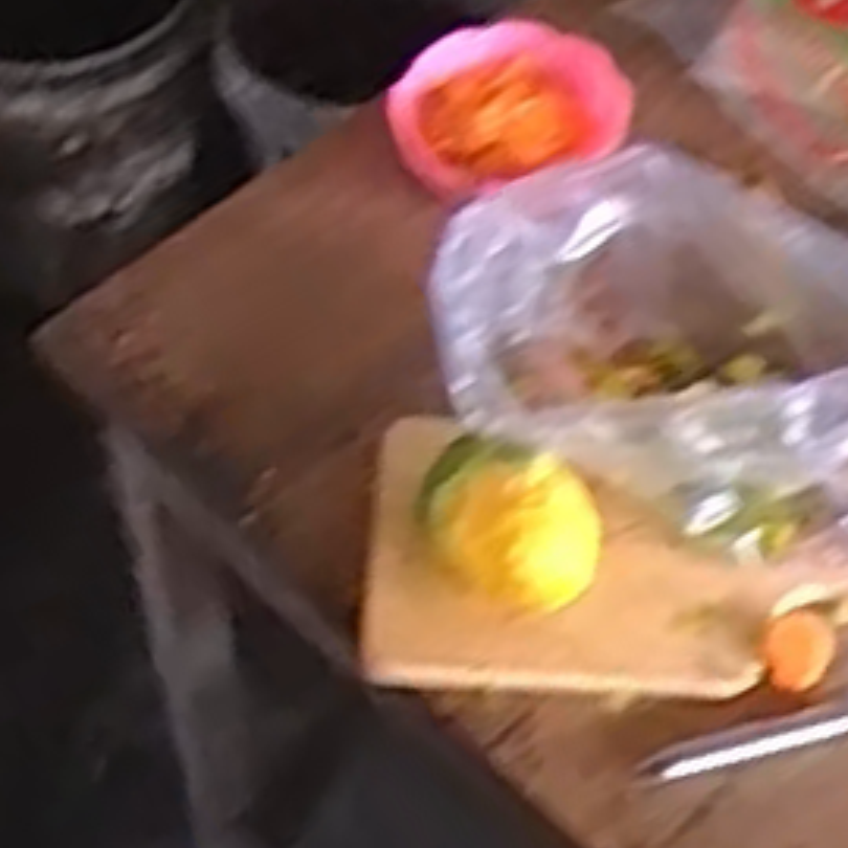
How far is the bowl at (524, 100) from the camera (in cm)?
107.4
